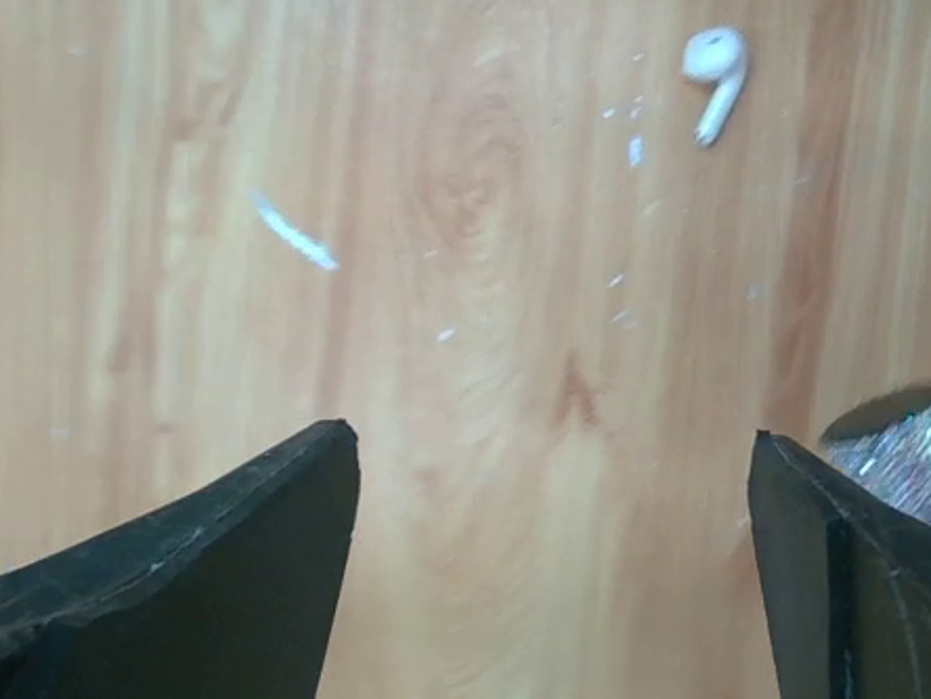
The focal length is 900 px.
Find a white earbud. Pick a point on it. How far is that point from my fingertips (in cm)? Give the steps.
Where the fingertips would meet: at (548, 455), depth ≈ 14.9 cm
White earbud: at (713, 66), depth ≈ 25.4 cm
Ahead = object depth − fingertip depth = 25.4 − 14.9 = 10.5 cm
Right of the fingertips ≈ 4.3 cm
Down from the fingertips ≈ -9.7 cm
Total distance = √(ahead² + right² + down²) = √(10.5² + 4.3² + (-9.7)²) = 14.9 cm
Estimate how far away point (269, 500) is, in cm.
11.0
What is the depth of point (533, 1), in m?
0.264
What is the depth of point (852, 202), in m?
0.263
